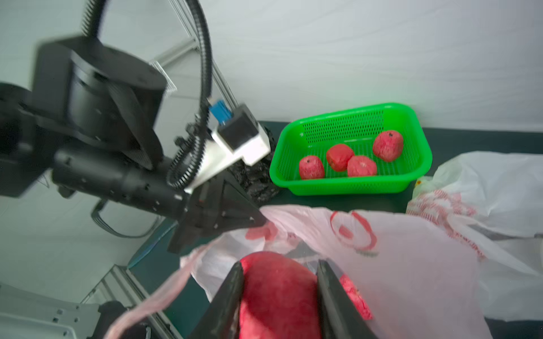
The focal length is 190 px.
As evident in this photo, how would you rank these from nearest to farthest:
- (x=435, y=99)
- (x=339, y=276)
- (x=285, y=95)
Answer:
(x=339, y=276) < (x=435, y=99) < (x=285, y=95)

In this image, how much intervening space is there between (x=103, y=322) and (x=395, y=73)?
2.788 ft

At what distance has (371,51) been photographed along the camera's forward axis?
0.505 m

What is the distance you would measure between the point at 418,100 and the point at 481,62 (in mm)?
129

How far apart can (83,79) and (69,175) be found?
82mm

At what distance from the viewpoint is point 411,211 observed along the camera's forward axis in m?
0.370

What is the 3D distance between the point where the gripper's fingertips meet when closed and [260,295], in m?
0.018

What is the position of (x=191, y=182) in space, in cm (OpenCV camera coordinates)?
(-7.1, 1.2, 17.0)

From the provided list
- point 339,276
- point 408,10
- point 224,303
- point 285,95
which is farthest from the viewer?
point 285,95

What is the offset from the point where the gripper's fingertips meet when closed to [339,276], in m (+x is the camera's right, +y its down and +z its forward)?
(0.080, 0.067, 0.128)

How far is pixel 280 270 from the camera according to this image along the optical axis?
0.277 feet

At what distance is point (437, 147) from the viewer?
1.697ft

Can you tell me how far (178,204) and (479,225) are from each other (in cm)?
45.1

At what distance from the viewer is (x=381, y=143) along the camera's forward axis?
496mm

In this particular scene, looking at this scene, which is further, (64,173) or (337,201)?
(337,201)

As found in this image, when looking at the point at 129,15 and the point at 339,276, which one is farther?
the point at 129,15

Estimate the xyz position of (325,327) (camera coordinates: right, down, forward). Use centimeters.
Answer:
(2.1, 5.8, 7.4)

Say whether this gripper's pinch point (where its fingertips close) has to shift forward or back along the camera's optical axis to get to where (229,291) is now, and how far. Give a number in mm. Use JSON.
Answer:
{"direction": "back", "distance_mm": 20}

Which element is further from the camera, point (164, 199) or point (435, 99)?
point (435, 99)

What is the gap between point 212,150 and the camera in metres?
0.178

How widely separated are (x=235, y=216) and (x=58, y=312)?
1.213ft

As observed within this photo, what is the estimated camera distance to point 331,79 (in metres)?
0.605

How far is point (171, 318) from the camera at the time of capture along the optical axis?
448 mm

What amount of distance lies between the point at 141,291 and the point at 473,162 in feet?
2.737

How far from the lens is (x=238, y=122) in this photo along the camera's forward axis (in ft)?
0.556

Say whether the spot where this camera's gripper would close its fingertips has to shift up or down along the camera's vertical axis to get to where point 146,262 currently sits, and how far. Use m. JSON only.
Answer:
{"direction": "down", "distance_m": 0.221}

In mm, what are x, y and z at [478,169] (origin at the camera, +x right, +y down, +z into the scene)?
(387, 2, 352)
